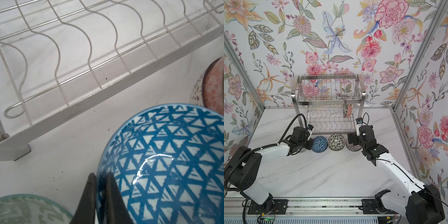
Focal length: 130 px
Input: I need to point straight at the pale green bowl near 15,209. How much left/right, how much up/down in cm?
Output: Left 7.3 centimeters, down 3.3 centimeters
